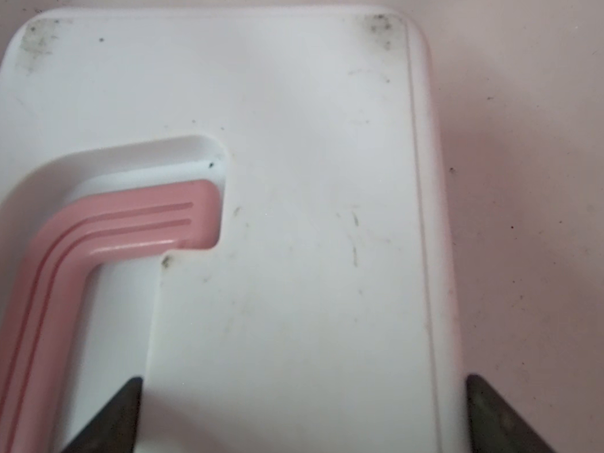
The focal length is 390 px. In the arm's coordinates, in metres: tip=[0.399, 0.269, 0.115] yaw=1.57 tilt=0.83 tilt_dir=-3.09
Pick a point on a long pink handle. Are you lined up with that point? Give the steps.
Long pink handle: at (133, 224)
Spot straight below the gripper: (293, 399)
Gap right in the image ≈ -0.042 m
Gap up in the image ≈ 0.040 m
Image right, in the arm's axes = (cos(yaw), sin(yaw)) = (cos(1.57), sin(1.57)) = (0.001, 1.000)
Image up, in the arm's axes = (-sin(yaw), cos(yaw)) = (-1.000, 0.001)
Move = gap right · image right + gap up · image up = -0.042 · (0.001, 1.000) + 0.040 · (-1.000, 0.001) = (-0.040, -0.042) m
New position = tip + move = (0.399, 0.269) + (-0.040, -0.042) = (0.359, 0.227) m
Distance to move = √((-0.040)² + (-0.042)²) = 0.058 m
Lined up (within 0.02 m)? 0.058 ≥ 0.02, so no
